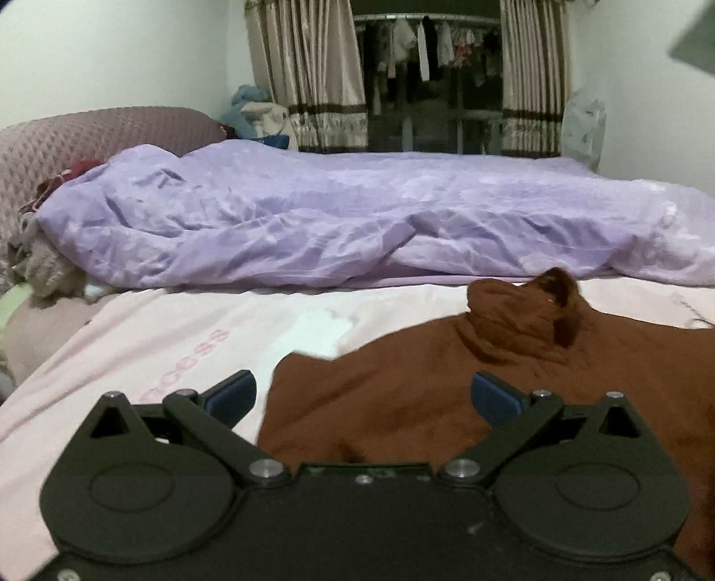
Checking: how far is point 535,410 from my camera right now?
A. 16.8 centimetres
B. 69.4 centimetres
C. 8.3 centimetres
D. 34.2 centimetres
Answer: C. 8.3 centimetres
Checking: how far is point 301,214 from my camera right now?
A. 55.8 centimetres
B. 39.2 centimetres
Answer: A. 55.8 centimetres
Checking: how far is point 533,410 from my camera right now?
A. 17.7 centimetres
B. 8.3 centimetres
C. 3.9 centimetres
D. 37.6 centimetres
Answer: B. 8.3 centimetres
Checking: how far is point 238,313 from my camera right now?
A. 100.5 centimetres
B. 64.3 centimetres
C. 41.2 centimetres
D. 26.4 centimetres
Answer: C. 41.2 centimetres
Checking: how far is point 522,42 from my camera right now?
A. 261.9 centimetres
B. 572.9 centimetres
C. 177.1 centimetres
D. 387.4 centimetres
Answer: C. 177.1 centimetres
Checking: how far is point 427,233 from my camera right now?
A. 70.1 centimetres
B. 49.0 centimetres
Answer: B. 49.0 centimetres
